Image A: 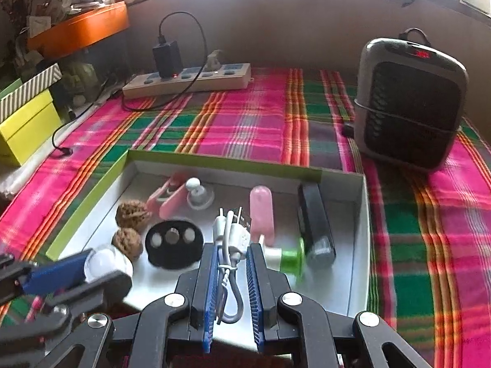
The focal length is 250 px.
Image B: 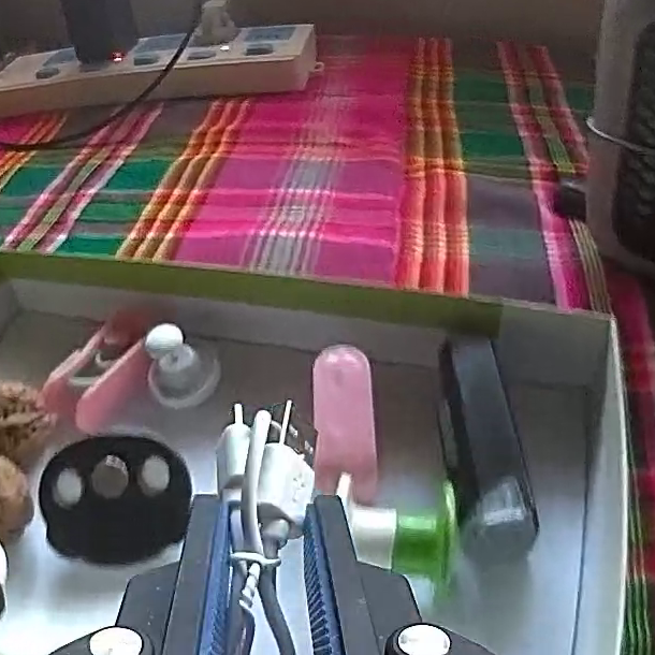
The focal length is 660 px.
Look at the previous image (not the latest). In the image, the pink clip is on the left.
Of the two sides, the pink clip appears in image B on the left.
